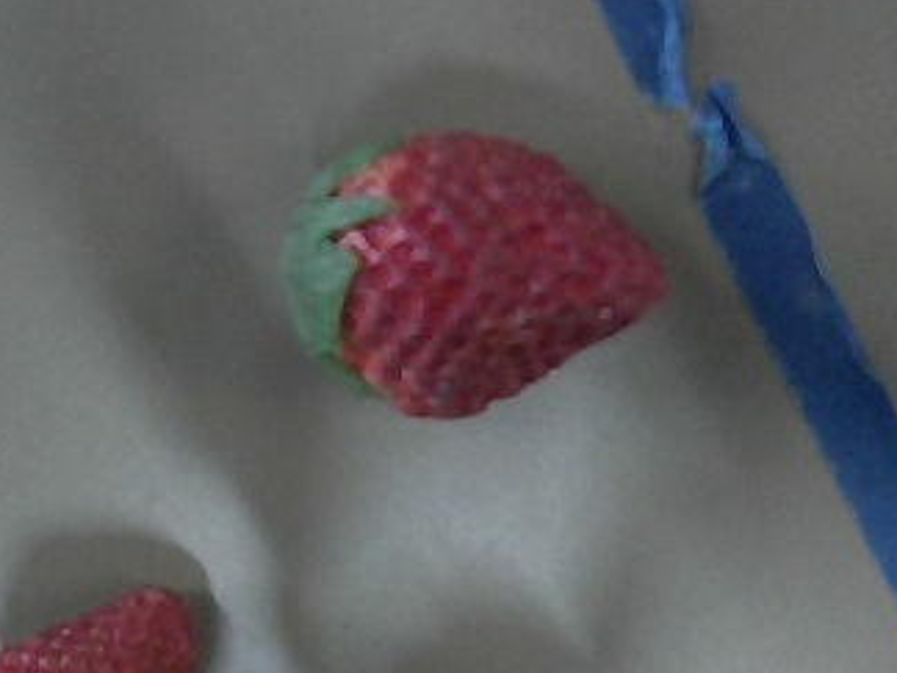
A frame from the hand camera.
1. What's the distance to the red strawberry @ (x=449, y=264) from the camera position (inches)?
about 5.1 inches
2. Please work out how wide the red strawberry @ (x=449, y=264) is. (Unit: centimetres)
about 3.3 centimetres
